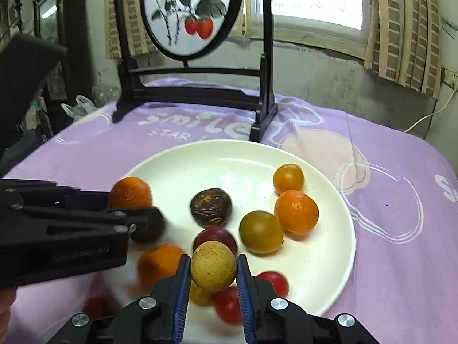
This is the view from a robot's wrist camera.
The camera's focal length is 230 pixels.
what is distance of the plate @ 317,264 to the camera
Reply in plain English. Along the camera's viewing axis, the plate @ 317,264 is 19.1 centimetres out.
what is distance of the small yellow fruit @ 213,264 to the camera
Reply in plain English. Along the camera's viewing axis, the small yellow fruit @ 213,264 is 10.7 centimetres out.
I'm curious how wide the small yellow fruit @ 213,264 is. Reply in plain English. The small yellow fruit @ 213,264 measures 2.3 centimetres across.
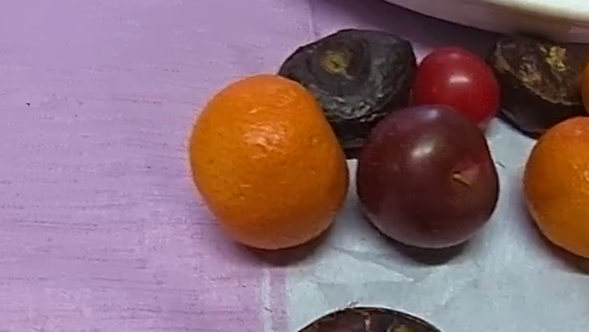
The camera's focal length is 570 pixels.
what is distance of the big orange @ 269,168 to the camera
Reply in plain English. Along the camera's viewing axis, the big orange @ 269,168 is 13.1 centimetres out.
I'm curious how wide the big orange @ 269,168 is. Reply in plain English. The big orange @ 269,168 measures 3.6 centimetres across.
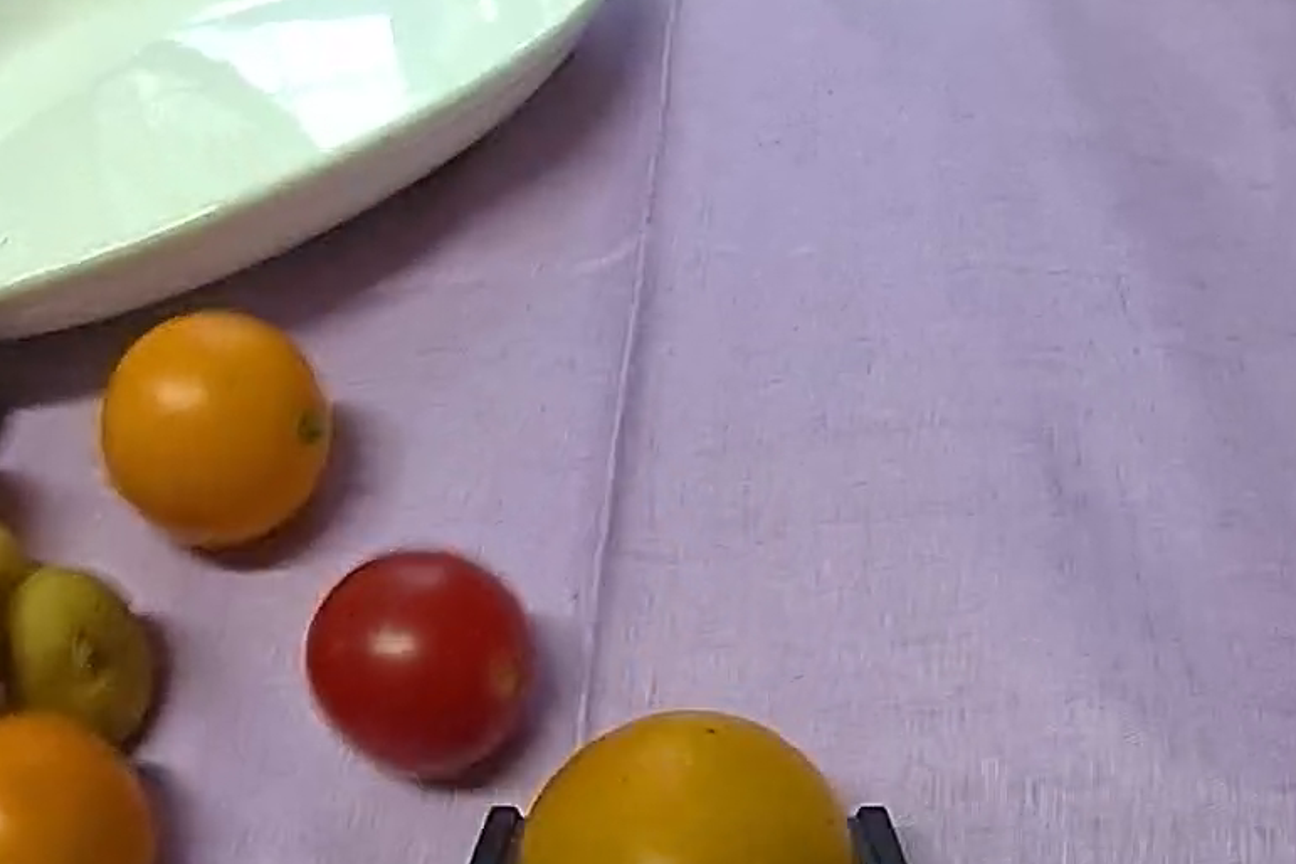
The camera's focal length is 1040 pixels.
what is distance of the red tomato @ 419,654 to the camera
Reply in plain English. Along the camera's viewing axis, the red tomato @ 419,654 is 12.3 centimetres out.
I'm curious how wide the red tomato @ 419,654 is. Reply in plain English. The red tomato @ 419,654 measures 3.0 centimetres across.
